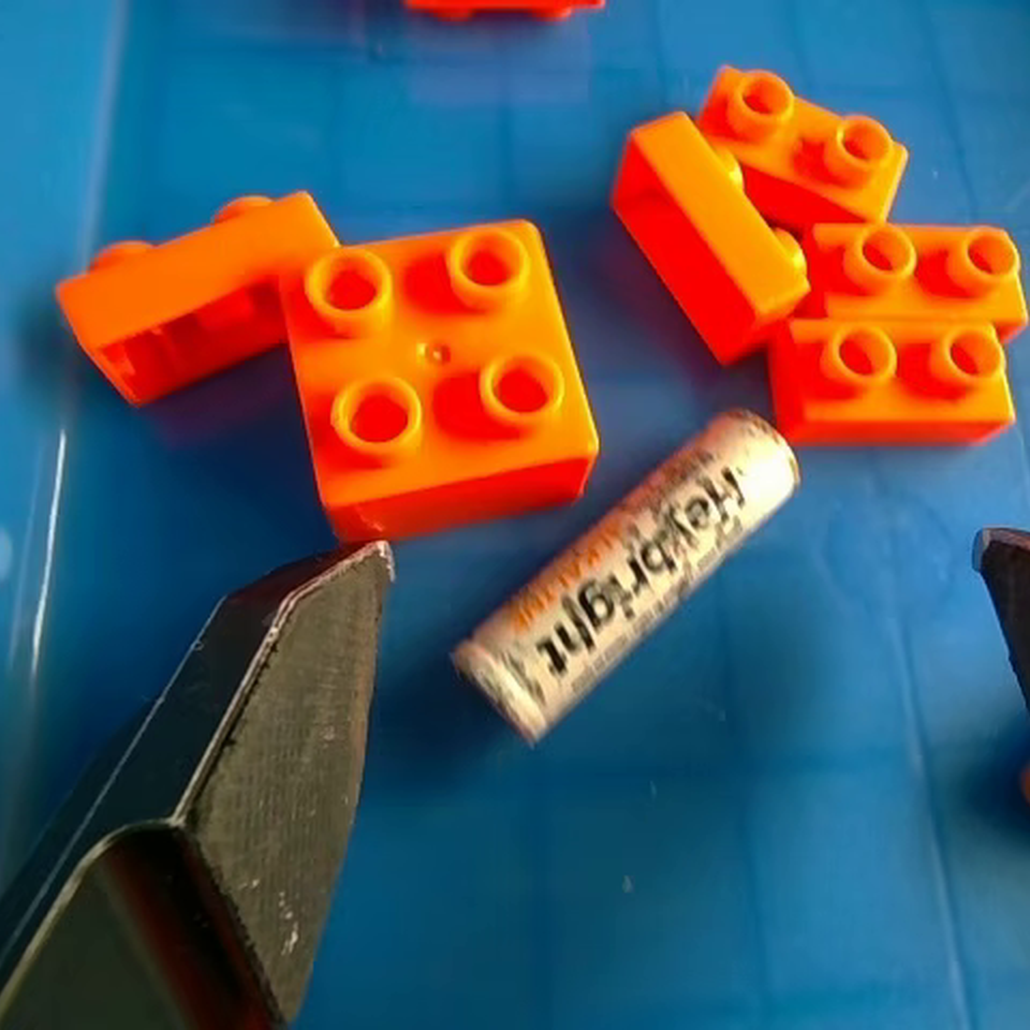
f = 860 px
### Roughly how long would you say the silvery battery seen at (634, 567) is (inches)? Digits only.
1.9

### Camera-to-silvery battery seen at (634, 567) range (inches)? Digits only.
3.9

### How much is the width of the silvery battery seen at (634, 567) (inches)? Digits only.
0.5

